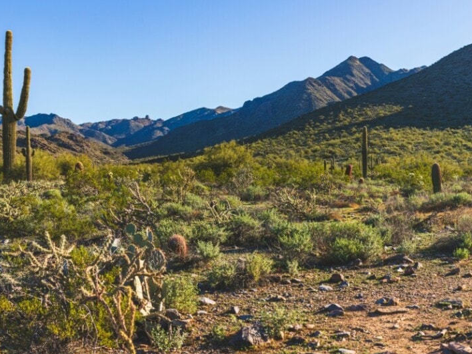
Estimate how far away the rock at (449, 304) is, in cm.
612.5
